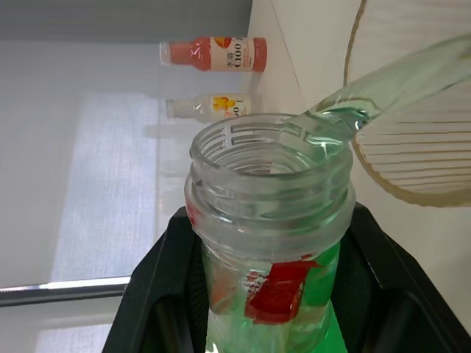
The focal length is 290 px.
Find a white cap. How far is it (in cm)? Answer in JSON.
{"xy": [165, 59], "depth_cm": 53.3}
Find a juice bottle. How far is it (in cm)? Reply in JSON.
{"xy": [208, 53], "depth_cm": 52.3}
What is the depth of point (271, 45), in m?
0.49
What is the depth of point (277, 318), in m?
0.07
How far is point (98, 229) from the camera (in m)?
0.79
